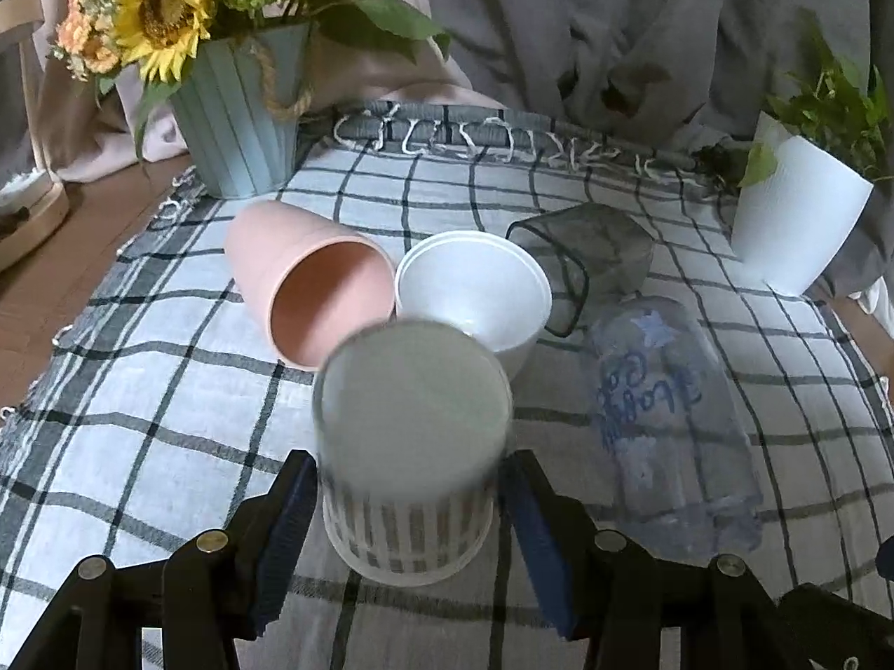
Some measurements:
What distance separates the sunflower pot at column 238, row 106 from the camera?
Around 29.1 centimeters.
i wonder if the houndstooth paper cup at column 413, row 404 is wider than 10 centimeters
nope
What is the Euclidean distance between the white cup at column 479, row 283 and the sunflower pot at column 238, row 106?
About 26.1 centimeters.
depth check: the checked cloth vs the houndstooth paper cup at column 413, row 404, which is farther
Probably the checked cloth.
